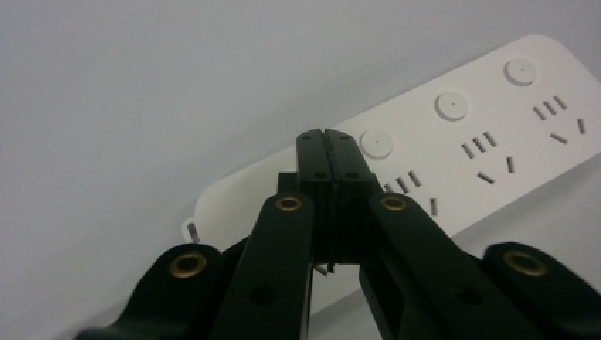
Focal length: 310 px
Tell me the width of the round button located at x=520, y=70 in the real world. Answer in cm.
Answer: Roughly 1.5 cm.
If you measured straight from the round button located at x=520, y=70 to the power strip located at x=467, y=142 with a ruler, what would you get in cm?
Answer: Roughly 5.0 cm.
